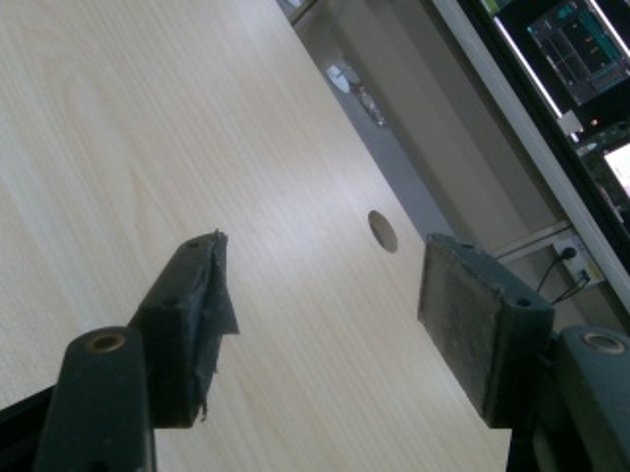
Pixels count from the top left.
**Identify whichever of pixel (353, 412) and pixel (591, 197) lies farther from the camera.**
pixel (591, 197)

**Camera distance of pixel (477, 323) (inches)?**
3.2 inches

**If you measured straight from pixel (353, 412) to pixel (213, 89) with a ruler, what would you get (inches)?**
10.6 inches

